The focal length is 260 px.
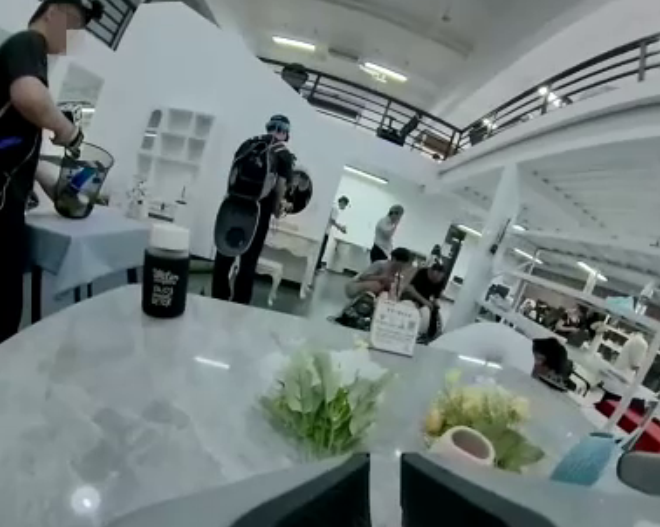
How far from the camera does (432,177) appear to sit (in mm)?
4774

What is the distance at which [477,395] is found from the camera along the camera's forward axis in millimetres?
262

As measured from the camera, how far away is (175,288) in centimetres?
45.7

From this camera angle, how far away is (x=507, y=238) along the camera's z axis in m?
2.508

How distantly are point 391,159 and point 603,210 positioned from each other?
344.6 cm

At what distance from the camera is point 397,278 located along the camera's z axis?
2.964 m

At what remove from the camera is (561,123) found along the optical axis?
5.954 ft

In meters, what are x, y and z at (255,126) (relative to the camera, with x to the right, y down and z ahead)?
(-0.950, -1.719, 3.292)

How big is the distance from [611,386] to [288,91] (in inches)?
172.99

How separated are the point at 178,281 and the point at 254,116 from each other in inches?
135.57

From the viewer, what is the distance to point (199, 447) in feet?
0.705

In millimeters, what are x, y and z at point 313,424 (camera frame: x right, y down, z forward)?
(-22, 162, 238)

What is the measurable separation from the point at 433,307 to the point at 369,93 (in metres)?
4.001

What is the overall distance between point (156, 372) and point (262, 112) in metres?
3.669

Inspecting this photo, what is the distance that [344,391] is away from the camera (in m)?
0.233

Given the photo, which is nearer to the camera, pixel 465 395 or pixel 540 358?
pixel 465 395

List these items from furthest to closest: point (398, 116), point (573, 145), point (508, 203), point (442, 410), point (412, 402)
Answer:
point (398, 116), point (508, 203), point (573, 145), point (412, 402), point (442, 410)

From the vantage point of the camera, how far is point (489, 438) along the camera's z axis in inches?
8.24

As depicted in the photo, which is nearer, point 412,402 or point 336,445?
point 336,445

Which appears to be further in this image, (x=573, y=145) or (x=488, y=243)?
(x=488, y=243)

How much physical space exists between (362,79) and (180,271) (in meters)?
5.458

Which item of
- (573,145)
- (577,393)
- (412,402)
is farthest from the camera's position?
(573,145)

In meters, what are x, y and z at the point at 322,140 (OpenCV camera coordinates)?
(-0.139, -1.653, 3.565)
